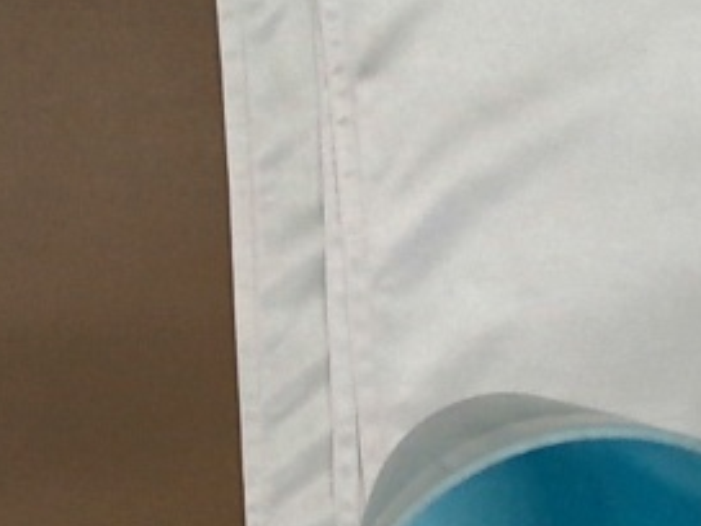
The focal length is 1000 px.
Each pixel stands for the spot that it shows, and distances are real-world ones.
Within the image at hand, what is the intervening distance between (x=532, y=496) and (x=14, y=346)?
314 mm

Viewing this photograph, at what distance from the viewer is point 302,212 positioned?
44.1 centimetres

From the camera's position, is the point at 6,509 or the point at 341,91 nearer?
the point at 341,91

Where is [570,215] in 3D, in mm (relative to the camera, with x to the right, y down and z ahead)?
(96, -21, 430)

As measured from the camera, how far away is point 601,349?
437 mm

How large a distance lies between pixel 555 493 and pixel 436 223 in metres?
0.230

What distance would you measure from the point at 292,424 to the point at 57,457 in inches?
4.37

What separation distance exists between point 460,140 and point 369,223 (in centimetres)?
5.3

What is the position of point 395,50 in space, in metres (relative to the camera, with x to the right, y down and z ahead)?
(0.020, -0.090, 0.426)

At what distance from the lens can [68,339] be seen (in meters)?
0.460

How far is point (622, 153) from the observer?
1.392ft

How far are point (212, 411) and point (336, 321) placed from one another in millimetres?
71

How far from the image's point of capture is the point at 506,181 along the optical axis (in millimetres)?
430

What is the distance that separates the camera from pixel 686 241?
1.401 ft

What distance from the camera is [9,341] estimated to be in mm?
462

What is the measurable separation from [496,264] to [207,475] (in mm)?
164

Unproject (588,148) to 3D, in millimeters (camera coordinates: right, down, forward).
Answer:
(103, -49, 425)

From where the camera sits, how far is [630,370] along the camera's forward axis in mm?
437

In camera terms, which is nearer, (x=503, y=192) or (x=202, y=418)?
(x=503, y=192)

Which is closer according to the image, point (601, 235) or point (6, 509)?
point (601, 235)

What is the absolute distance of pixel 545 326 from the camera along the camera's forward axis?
438 millimetres
